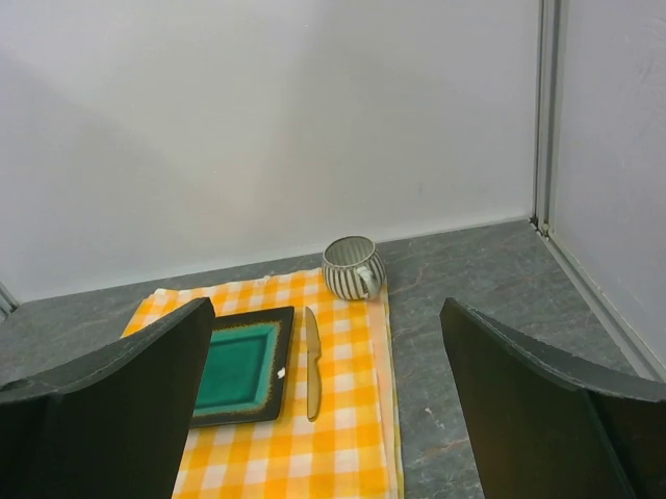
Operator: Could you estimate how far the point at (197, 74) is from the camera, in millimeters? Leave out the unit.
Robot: 668
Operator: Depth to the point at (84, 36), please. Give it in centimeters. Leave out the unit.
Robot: 64.5
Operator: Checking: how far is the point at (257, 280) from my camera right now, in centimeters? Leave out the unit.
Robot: 76.5
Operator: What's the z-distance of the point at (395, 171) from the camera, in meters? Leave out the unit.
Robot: 0.743
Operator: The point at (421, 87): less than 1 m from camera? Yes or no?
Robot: Yes
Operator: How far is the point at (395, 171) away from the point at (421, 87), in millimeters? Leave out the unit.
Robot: 148
